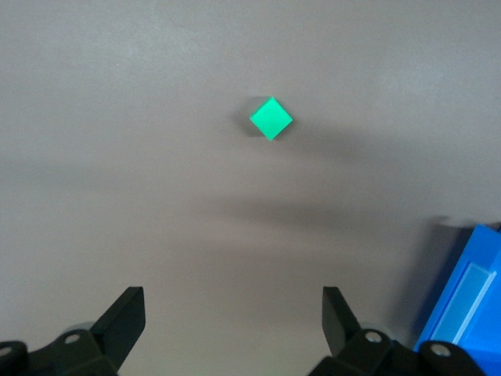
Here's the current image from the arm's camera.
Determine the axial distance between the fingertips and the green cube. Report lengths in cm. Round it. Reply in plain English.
Something like 17 centimetres.
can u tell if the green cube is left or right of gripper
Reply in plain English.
It's right for the green cube.
